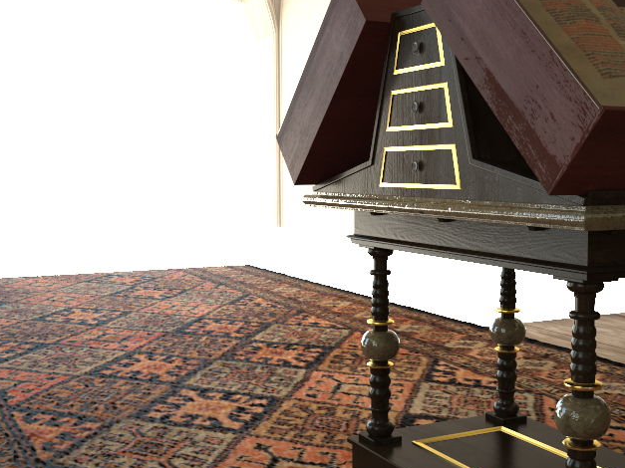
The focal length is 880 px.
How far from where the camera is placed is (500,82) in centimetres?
229

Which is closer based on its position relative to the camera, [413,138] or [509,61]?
[509,61]

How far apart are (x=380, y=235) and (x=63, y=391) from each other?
2590mm

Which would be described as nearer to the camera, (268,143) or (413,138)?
(413,138)

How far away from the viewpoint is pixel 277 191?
764 inches

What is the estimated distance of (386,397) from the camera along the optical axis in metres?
3.49

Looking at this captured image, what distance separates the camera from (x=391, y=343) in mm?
3448

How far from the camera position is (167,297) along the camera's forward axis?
878 centimetres

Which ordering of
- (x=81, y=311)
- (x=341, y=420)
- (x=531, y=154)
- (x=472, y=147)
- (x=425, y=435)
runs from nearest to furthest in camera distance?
(x=531, y=154), (x=472, y=147), (x=425, y=435), (x=341, y=420), (x=81, y=311)

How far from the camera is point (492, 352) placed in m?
6.03

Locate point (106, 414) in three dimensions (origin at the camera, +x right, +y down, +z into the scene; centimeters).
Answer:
(-106, 93, 460)

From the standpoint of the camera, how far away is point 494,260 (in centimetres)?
267

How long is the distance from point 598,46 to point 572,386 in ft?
3.04

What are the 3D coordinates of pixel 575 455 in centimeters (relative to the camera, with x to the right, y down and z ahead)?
(74, 62, 244)

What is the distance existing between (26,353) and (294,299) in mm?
3036

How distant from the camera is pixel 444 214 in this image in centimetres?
267

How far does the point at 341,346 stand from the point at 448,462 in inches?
121

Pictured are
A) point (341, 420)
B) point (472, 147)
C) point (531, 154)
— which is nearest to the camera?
point (531, 154)

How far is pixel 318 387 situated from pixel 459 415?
0.95 meters

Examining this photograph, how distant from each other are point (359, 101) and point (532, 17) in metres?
1.11

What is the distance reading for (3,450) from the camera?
4.03 m

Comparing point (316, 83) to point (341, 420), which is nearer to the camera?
point (316, 83)

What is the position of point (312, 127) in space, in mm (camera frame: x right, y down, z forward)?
(1, -399, 3331)
